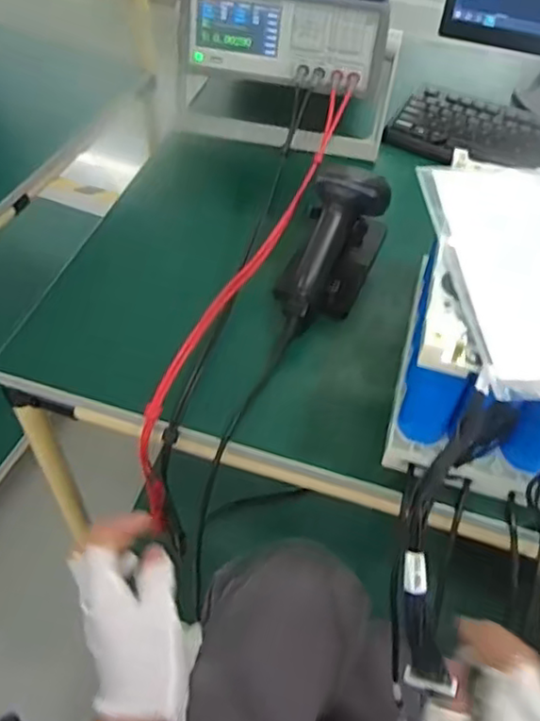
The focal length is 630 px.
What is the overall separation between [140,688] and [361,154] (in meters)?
0.612

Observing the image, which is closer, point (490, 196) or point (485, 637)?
point (485, 637)

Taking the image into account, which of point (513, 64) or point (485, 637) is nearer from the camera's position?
point (485, 637)

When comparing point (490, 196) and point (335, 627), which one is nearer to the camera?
point (490, 196)

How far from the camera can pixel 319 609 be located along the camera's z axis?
56.8cm

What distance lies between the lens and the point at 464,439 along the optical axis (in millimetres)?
401

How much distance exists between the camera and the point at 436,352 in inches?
16.13

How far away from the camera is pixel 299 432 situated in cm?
55.4

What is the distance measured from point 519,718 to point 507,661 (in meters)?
0.031

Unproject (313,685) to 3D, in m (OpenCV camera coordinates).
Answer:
(0.038, 0.265, 0.564)

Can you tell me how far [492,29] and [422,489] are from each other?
710 mm

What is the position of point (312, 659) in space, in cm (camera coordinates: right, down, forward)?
(3.7, 24.4, 56.2)

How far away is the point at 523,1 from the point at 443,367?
2.101 feet

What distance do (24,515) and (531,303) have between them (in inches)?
42.47

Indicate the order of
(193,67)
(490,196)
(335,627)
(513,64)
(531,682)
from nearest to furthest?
(531,682) → (490,196) → (335,627) → (193,67) → (513,64)

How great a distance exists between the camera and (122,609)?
0.455 m

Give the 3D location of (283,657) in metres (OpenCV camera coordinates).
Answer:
(0.012, 0.235, 0.546)

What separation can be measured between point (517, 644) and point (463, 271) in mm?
254

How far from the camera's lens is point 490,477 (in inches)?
20.33

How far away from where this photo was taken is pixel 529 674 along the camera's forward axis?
1.412 feet

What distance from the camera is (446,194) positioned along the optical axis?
1.624 feet

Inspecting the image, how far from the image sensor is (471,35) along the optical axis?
0.826m

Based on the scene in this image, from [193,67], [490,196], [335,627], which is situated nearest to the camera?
[490,196]
